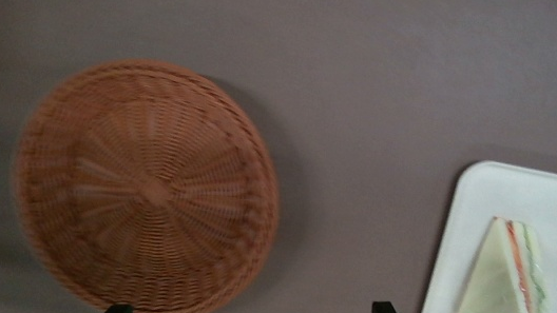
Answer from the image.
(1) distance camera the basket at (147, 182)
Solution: About 48 centimeters
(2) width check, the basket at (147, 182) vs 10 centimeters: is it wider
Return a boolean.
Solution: True
